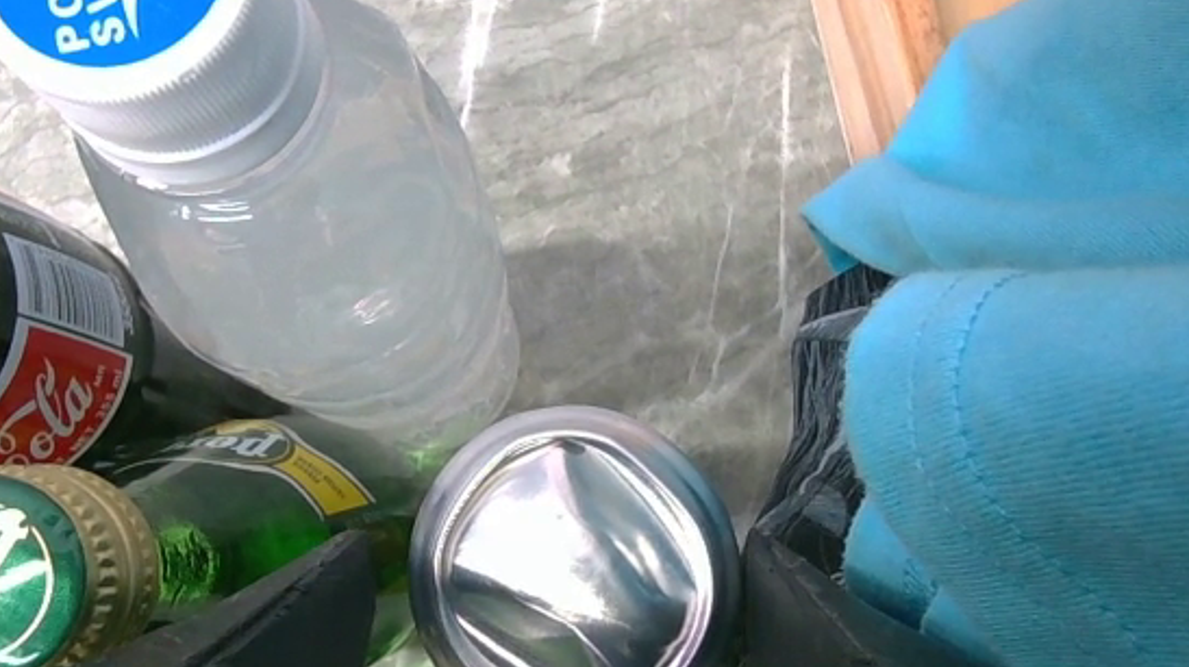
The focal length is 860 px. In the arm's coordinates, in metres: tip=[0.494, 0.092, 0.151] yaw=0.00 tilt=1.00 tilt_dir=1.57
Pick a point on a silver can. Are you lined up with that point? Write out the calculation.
Silver can: pixel (574, 557)
Where the gripper would land if it went straight down: (553, 554)
Gap right in the image ≈ 0.004 m
Gap up in the image ≈ -0.001 m
Image right, in the arm's axes = (cos(yaw), sin(yaw)) = (cos(0.00), sin(0.00)) = (1.000, 0.000)
Image up, in the arm's axes = (-sin(yaw), cos(yaw)) = (0.000, 1.000)
Move = gap right × image right + gap up × image up = 0.004 × (1.000, 0.000) + (-0.001) × (0.000, 1.000) = (0.004, -0.001) m
Target = tip + move = (0.494, 0.092) + (0.004, -0.001) = (0.498, 0.091) m
Distance to move = √(0.004² + (-0.001)²) = 0.004 m
Lined up (within 0.02 m)? 0.004 < 0.02, so yes
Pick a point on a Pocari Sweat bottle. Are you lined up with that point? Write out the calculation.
Pocari Sweat bottle: pixel (279, 166)
Where the gripper would land if it went straight down: (553, 554)
Gap right in the image ≈ -0.032 m
Gap up in the image ≈ 0.048 m
Image right, in the arm's axes = (cos(yaw), sin(yaw)) = (cos(0.00), sin(0.00)) = (1.000, 0.000)
Image up, in the arm's axes = (-sin(yaw), cos(yaw)) = (0.000, 1.000)
Move = gap right × image right + gap up × image up = -0.032 × (1.000, 0.000) + 0.048 × (0.000, 1.000) = (-0.032, 0.048) m
Target = tip + move = (0.494, 0.092) + (-0.032, 0.048) = (0.462, 0.140) m
Distance to move = √((-0.032)² + 0.048²) = 0.058 m
Lined up (within 0.02 m)? 0.058 ≥ 0.02, so no
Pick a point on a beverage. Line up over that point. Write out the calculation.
Beverage: pixel (18, 346)
Where the gripper would land if it went straight down: (553, 554)
Gap right in the image ≈ -0.090 m
Gap up in the image ≈ 0.034 m
Image right, in the arm's axes = (cos(yaw), sin(yaw)) = (cos(0.00), sin(0.00)) = (1.000, 0.000)
Image up, in the arm's axes = (-sin(yaw), cos(yaw)) = (0.000, 1.000)
Move = gap right × image right + gap up × image up = -0.090 × (1.000, 0.000) + 0.034 × (0.000, 1.000) = (-0.090, 0.034) m
Target = tip + move = (0.494, 0.092) + (-0.090, 0.034) = (0.404, 0.126) m
Distance to move = √((-0.090)² + 0.034²) = 0.096 m
Already lined up (within 0.02 m)? 0.096 ≥ 0.02, so no
